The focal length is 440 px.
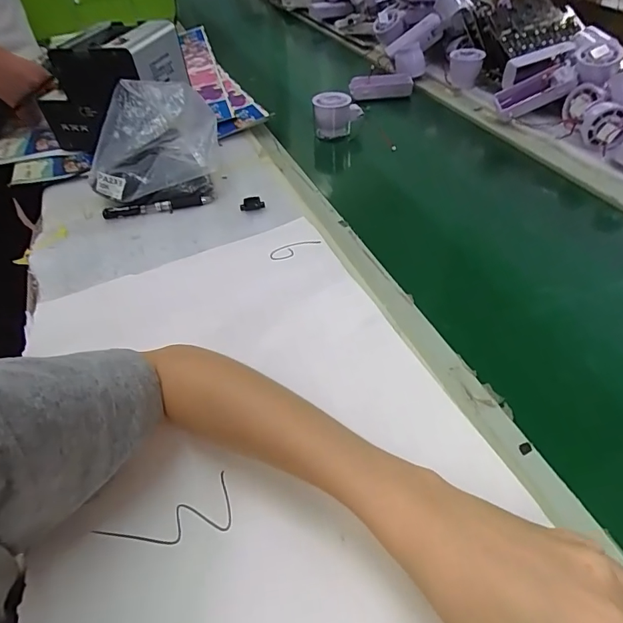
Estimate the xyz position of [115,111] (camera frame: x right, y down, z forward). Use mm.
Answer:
(-235, -239, 531)

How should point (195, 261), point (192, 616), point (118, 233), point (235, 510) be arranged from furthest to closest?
point (118, 233)
point (195, 261)
point (235, 510)
point (192, 616)

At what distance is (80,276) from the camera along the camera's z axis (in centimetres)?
47.9

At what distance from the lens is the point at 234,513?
11.23 inches

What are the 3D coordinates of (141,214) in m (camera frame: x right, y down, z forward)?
(-0.211, -0.121, 0.552)

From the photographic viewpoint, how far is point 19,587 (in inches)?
10.20

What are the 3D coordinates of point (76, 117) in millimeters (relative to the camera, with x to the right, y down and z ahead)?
(-346, -285, 655)

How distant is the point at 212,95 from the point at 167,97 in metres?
0.314

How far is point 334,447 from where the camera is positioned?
0.236m

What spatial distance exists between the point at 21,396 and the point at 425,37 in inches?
35.43

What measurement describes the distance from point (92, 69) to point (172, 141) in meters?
0.186

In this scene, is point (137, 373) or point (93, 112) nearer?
point (137, 373)

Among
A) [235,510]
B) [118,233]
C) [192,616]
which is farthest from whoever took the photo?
[118,233]

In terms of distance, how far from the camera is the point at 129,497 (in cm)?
29.9

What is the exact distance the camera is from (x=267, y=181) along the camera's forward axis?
57.9 cm

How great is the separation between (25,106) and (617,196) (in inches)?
34.97

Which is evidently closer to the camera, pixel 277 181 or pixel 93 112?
pixel 277 181

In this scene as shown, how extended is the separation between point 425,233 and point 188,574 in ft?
1.982

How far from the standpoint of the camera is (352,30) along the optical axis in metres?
1.014

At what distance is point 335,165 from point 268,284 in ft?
1.243

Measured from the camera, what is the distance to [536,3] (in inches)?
30.12

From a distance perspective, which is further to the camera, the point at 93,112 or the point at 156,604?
the point at 93,112

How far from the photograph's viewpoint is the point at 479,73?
76.1cm
